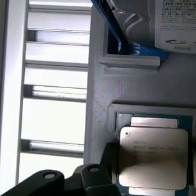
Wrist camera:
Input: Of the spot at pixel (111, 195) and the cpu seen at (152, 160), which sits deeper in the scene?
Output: The cpu seen at (152, 160), it's more distant.
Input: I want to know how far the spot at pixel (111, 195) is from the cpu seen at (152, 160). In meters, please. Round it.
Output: That's roughly 0.07 m.
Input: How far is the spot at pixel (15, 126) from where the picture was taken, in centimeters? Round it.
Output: The spot at pixel (15, 126) sits about 19 cm away.
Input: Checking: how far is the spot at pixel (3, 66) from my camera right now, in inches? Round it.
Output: 8 in, roughly.
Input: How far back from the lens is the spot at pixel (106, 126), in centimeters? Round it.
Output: Around 17 cm.
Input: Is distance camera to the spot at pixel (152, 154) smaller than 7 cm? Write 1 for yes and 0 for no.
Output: 0
